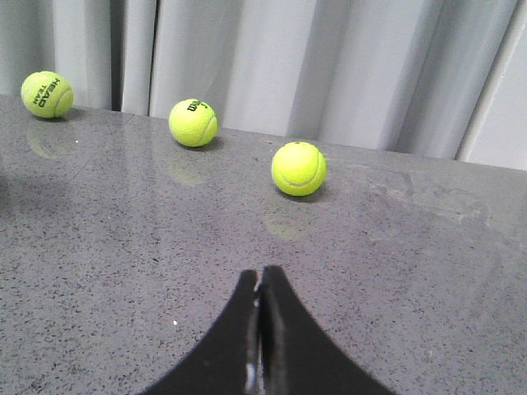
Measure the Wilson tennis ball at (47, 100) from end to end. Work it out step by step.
Actual span ≈ 6.6 cm
Edges: (47, 71), (47, 118)
Span in pixels = 118 − 71 = 47 px
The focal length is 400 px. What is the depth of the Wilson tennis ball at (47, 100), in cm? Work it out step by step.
Depth = focal length × actual span / span in pixels = 400 × 6.6 / 47 = 56.2 cm
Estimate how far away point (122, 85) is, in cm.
67.0
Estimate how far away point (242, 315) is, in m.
0.086
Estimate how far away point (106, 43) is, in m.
0.635
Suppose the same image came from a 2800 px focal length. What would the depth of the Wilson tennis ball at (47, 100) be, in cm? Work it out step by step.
Depth = focal length × actual span / span in pixels = 2800 × 6.6 / 47 = 393.2 cm
